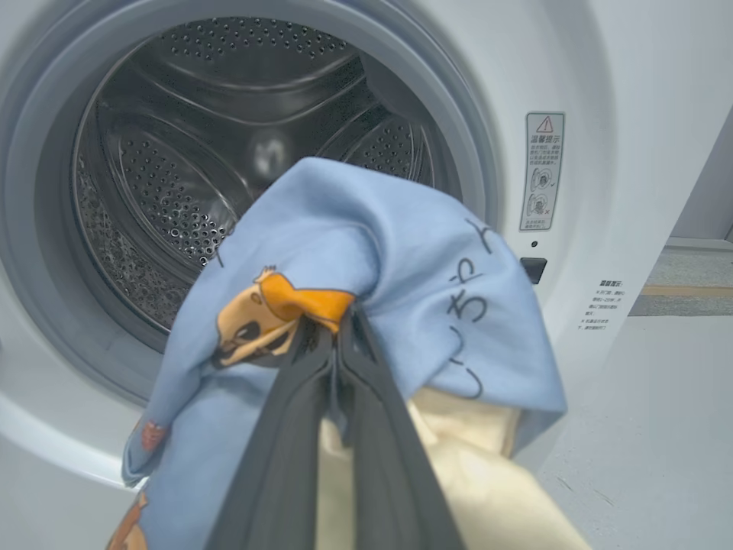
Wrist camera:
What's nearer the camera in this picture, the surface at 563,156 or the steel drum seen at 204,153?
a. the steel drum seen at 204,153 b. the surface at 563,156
b. the surface at 563,156
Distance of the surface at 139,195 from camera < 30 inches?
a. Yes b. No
a. Yes
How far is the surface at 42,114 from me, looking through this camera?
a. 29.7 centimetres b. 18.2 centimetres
b. 18.2 centimetres
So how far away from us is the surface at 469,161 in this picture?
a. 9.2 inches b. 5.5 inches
a. 9.2 inches
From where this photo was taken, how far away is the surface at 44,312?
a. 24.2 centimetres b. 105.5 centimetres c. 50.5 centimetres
a. 24.2 centimetres
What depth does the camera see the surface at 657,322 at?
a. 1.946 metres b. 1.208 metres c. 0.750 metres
b. 1.208 metres
